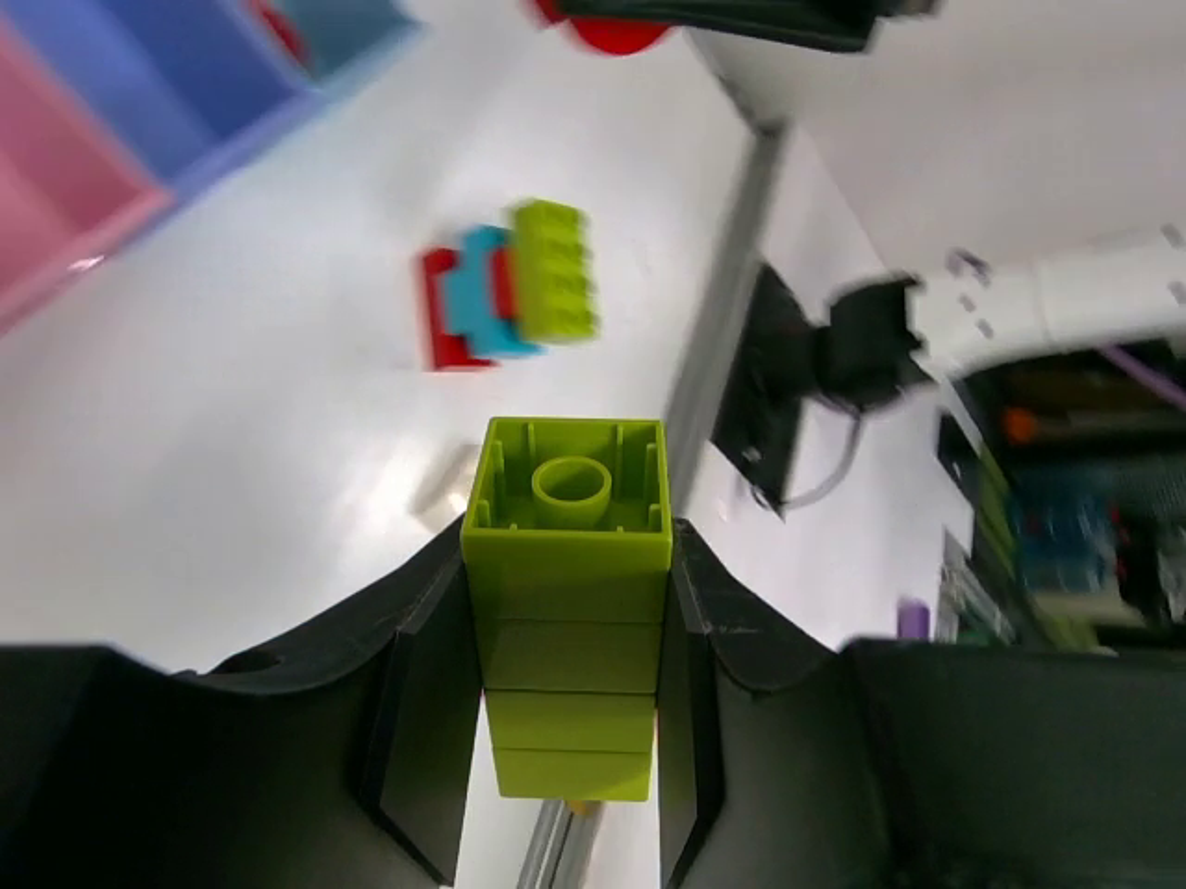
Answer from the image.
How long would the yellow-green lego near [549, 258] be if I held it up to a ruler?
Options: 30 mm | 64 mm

64 mm

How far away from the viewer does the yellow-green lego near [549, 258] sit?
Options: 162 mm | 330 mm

330 mm

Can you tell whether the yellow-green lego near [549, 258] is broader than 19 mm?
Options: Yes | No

Yes

